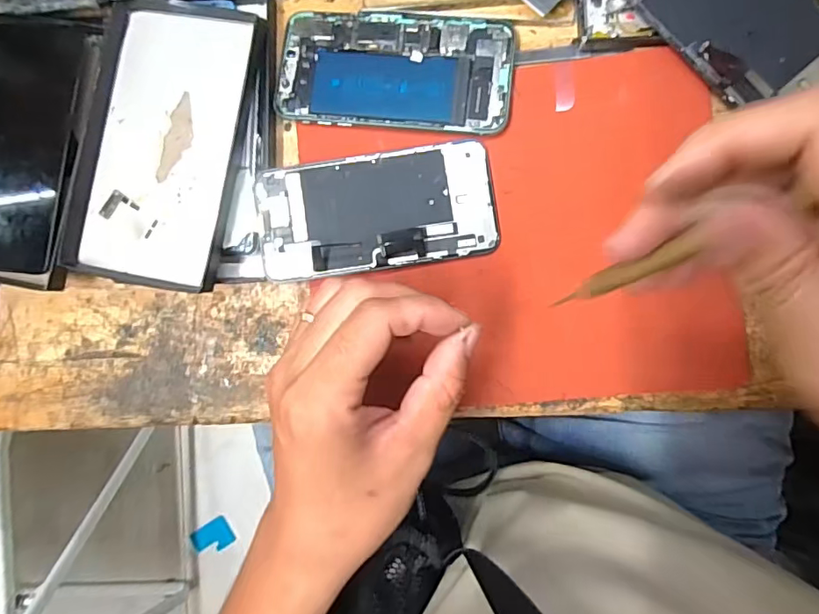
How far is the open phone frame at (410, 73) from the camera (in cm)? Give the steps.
Endpoints: (280, 63), (513, 78)
True size ≈ 14.8 cm
Size in pixels = sqrt((513 - 280)^2 + (78 - 63)^2) = 233 px
Focal length ≈ 520 px
Distance = focal length * true size / size in pixels = 520 * 14.8 / 233 = 33.0 cm
